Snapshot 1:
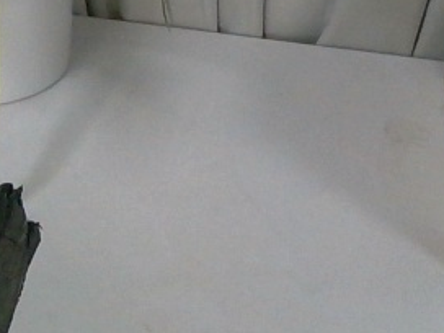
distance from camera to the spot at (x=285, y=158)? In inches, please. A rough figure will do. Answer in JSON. {"estimate_in": 21}
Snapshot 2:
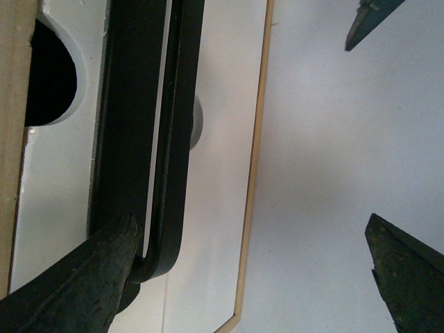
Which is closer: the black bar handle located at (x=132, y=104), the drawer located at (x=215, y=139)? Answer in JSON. {"estimate": "black bar handle"}
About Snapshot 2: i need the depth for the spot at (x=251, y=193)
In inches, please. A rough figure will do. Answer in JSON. {"estimate_in": 10}
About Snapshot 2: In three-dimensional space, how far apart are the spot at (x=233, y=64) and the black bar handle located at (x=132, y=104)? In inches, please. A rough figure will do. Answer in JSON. {"estimate_in": 5}
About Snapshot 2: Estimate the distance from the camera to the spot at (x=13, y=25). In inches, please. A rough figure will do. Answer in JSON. {"estimate_in": 3}
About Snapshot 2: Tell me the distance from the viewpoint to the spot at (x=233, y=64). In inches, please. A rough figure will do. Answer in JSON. {"estimate_in": 8}
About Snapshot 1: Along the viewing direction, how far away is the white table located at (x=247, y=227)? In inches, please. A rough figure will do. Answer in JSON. {"estimate_in": 19}
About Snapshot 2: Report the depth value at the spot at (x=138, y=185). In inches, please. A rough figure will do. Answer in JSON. {"estimate_in": 5}
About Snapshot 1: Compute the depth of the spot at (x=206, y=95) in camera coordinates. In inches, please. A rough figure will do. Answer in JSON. {"estimate_in": 23}
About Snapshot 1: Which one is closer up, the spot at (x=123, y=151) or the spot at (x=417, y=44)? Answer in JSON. {"estimate": "spot at (x=123, y=151)"}
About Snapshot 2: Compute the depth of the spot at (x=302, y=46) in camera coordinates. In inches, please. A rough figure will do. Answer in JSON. {"estimate_in": 10}
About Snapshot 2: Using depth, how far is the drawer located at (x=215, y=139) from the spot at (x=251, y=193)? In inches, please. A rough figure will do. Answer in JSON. {"estimate_in": 3}
